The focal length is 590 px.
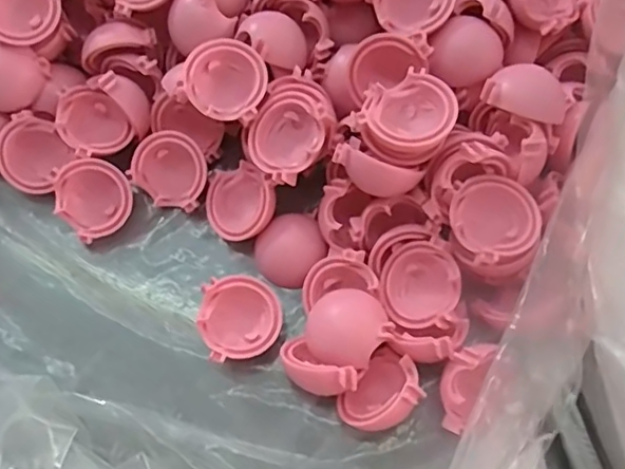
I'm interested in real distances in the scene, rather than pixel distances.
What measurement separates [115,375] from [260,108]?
4.41 inches

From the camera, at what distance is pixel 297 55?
232mm

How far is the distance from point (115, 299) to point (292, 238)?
0.240ft

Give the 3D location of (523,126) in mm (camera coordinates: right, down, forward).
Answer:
(73, -37, 205)

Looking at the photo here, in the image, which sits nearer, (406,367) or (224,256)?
(406,367)

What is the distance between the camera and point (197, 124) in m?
0.242

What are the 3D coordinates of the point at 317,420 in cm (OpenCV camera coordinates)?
(0.2, 6.5, 20.7)

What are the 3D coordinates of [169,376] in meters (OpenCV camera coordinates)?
(-0.052, 0.052, 0.216)

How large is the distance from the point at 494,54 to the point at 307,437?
0.152 m

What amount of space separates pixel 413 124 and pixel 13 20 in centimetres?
15.9

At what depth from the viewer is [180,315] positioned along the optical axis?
0.223 meters

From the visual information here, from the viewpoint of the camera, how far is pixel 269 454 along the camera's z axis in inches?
8.00

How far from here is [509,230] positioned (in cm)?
19.9

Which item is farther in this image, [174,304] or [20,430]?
[174,304]

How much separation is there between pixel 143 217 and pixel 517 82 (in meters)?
0.152

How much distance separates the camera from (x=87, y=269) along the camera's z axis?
0.756 feet

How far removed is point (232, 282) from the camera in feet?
0.700

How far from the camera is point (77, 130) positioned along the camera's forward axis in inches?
9.41

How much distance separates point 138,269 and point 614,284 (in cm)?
16.6

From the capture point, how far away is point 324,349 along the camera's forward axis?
0.201m

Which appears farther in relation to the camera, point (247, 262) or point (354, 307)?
point (247, 262)
